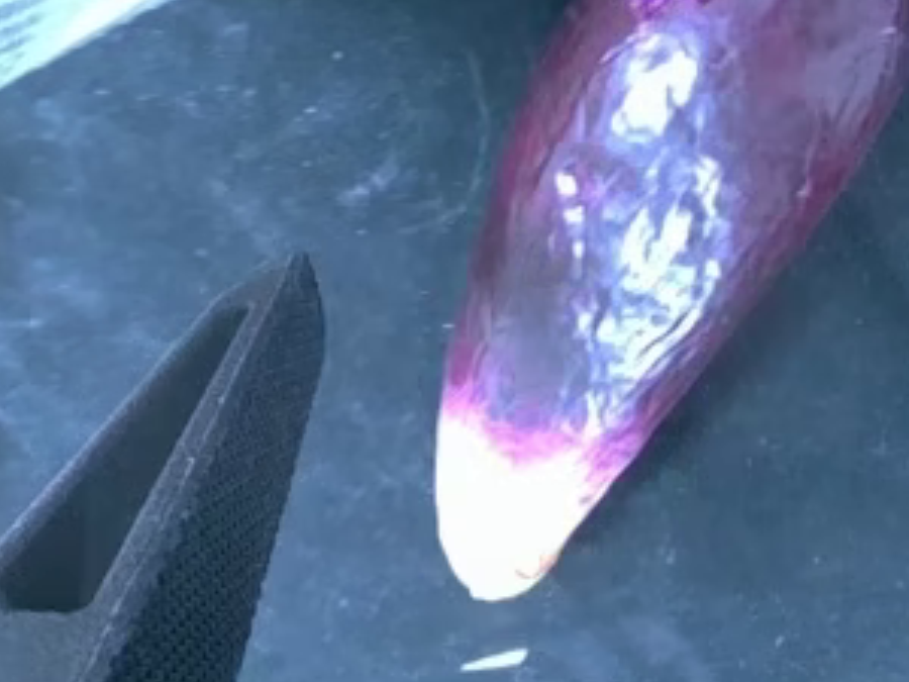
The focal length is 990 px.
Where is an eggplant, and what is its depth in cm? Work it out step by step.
Position in the image: (659, 198)
Endpoints: (512, 139), (768, 284)
Size in the image = √((768 - 512)² + (284 - 139)²) = 294 px
Actual size ≈ 4.0 cm
Depth = focal length × actual size / size in the image = 990 × 4.0 / 294 = 13.5 cm
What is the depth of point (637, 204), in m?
0.126
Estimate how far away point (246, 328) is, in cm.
11.1
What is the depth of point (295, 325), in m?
0.123
